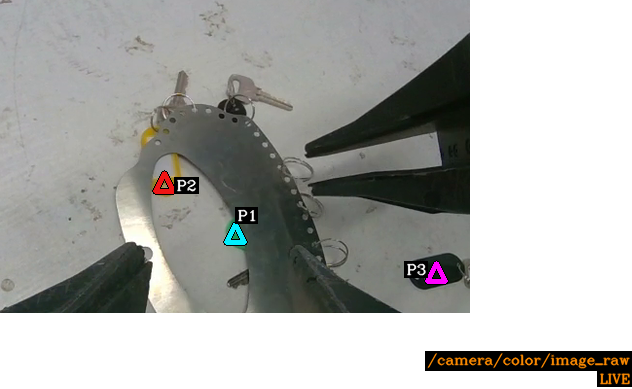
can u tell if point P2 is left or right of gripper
left
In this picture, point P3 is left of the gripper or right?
right
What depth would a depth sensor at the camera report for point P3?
30.6 centimetres
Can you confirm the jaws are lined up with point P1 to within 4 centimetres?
no
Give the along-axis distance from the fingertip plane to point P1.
7.8 centimetres
